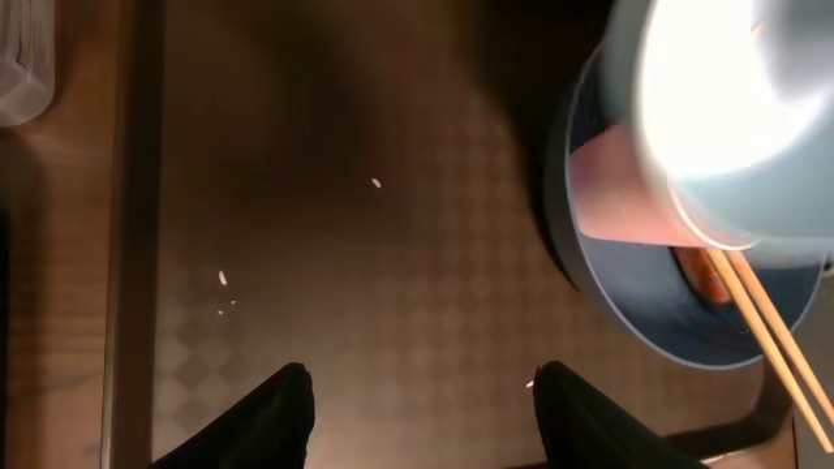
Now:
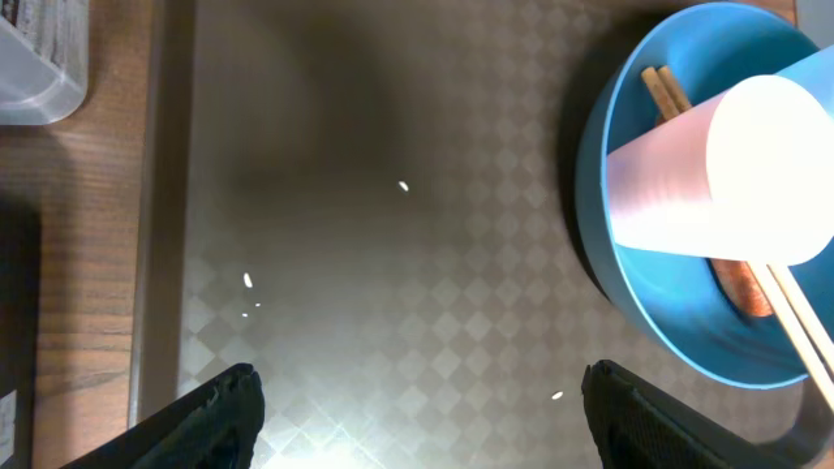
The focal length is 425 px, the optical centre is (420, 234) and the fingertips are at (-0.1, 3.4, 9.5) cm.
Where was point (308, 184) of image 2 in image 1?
[281, 182]
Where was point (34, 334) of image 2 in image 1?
[4, 337]
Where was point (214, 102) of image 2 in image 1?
[185, 104]
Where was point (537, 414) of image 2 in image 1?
[511, 404]
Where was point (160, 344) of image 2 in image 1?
[135, 344]
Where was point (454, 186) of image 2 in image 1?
[425, 183]
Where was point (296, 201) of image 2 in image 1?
[270, 199]
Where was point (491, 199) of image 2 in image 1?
[463, 196]
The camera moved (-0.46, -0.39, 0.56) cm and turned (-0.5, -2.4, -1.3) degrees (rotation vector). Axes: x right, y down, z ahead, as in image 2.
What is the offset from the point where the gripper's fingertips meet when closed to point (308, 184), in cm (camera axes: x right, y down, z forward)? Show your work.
Same point in image 1: (281, 182)
Lens distortion: small
With the camera's turn undone = (281, 182) rotated by (0.5, 2.4, 1.3) degrees = (302, 176)
Shift in y = 176 - 184 = -8 px, too small to triangulate
Depth ≈ 19.9 cm
Right of the camera = (x - centre x) * depth / focal length = (308 - 420) * 19.9 / 425 = -5.2 cm
Down from the camera = (y - centre y) * depth / focal length = (184 - 234) * 19.9 / 425 = -2.3 cm
From the fingertips = (right, down, depth) - fingertips = (-5.2, -2.3, 19.9) - (-0.1, 3.4, 9.5) = (-5.1, -5.7, 10.4) cm
Between the fingers? no
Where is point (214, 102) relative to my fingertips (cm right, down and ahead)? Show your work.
Same point in image 1: (185, 104)
Lens distortion: small
With the camera's turn undone = (185, 104) rotated by (0.5, 2.4, 1.3) degrees = (210, 98)
Shift in x = 210 - 214 = -4 px, too small to triangulate
Depth ≈ 19.0 cm
Right of the camera = (x - centre x) * depth / focal length = (214 - 420) * 19.0 / 425 = -9.2 cm
Down from the camera = (y - centre y) * depth / focal length = (102 - 234) * 19.0 / 425 = -5.9 cm
From the fingertips = (right, down, depth) - fingertips = (-9.2, -5.9, 19.0) - (-0.1, 3.4, 9.5) = (-9.1, -9.3, 9.5) cm
Between the fingers? no
